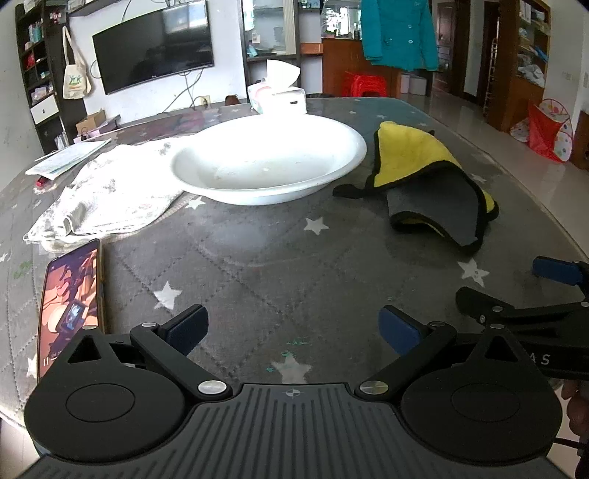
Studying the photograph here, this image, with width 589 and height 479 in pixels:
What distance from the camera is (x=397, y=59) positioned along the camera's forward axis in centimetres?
139.3

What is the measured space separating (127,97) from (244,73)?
1.216 m

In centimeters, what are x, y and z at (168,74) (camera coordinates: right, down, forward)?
(-109.7, -147.2, 191.1)

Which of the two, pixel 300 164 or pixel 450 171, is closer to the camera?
pixel 450 171

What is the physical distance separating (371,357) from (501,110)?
406.8 cm

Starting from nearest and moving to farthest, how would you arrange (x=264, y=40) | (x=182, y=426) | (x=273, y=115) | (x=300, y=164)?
(x=182, y=426), (x=300, y=164), (x=273, y=115), (x=264, y=40)

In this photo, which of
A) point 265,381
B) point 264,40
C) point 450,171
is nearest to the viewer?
point 265,381

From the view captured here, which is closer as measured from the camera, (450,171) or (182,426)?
(182,426)

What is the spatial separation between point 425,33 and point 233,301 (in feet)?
6.857

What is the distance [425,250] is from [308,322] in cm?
12.6

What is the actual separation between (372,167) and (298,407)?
333mm

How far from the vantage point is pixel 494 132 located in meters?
2.682

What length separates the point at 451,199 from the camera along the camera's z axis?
241 millimetres

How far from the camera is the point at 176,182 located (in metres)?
0.248

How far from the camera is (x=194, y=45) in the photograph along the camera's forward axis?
5.870 feet

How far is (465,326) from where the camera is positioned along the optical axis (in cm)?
16.7

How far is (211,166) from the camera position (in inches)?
13.57

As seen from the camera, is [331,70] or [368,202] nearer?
[368,202]

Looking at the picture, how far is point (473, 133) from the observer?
2.559 meters

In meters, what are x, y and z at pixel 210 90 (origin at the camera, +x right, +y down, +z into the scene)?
(-0.739, -1.348, 2.106)

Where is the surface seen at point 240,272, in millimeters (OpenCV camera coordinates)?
(-42, 25, 218)

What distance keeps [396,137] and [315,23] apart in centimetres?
222.2

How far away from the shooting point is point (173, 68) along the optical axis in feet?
6.181
